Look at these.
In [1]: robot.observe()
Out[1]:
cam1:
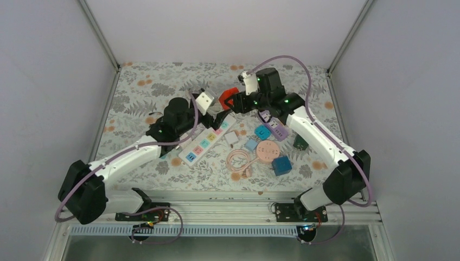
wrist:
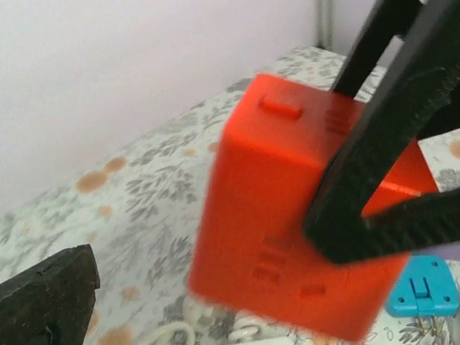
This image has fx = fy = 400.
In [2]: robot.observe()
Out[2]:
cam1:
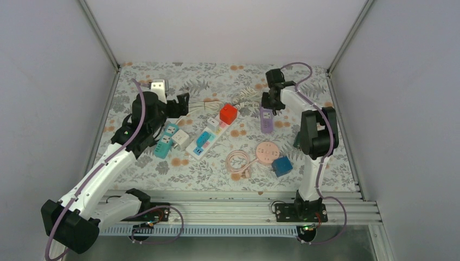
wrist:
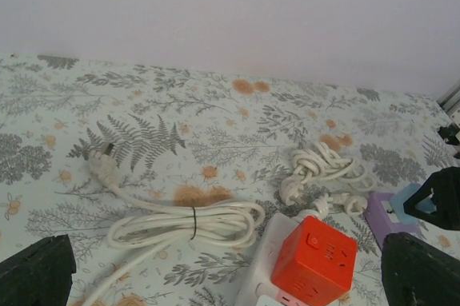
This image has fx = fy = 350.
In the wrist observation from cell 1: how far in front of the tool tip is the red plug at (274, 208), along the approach 13 mm
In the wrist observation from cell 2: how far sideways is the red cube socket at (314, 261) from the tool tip 87 mm to the right
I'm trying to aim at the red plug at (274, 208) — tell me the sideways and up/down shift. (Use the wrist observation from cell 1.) 1 mm to the left; 8 mm up
